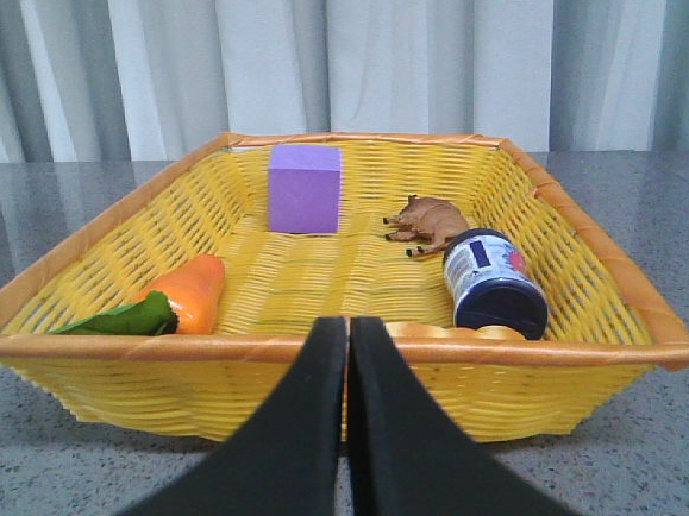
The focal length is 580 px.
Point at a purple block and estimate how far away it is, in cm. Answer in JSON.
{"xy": [305, 171], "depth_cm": 47.5}
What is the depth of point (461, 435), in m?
0.073
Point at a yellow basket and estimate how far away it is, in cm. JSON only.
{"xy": [167, 384], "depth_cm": 23.5}
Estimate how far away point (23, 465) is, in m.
0.270
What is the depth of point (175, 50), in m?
0.761
